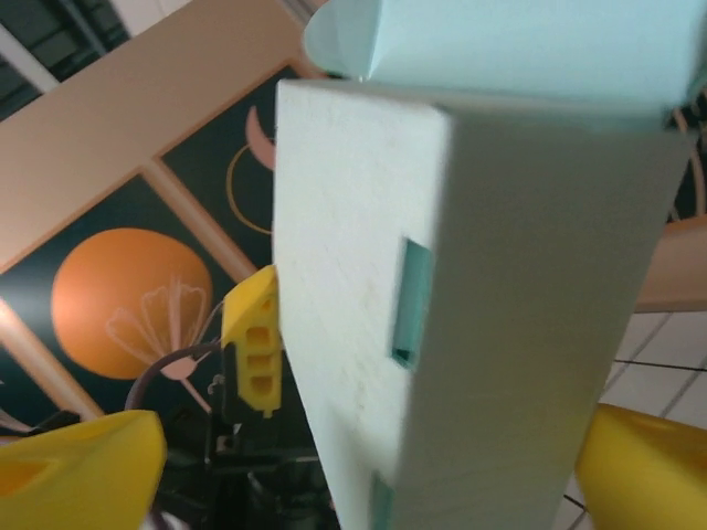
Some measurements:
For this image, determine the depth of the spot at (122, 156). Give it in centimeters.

77.0 cm

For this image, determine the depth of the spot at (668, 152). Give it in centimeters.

6.2 cm

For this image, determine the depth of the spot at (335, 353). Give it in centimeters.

10.9 cm

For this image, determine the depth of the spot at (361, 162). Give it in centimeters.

8.5 cm

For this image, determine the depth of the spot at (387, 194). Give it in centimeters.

7.2 cm

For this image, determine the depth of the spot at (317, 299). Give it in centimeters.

12.5 cm

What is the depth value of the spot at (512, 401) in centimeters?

7.4 cm

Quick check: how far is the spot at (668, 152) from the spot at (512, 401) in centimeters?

4.5 cm

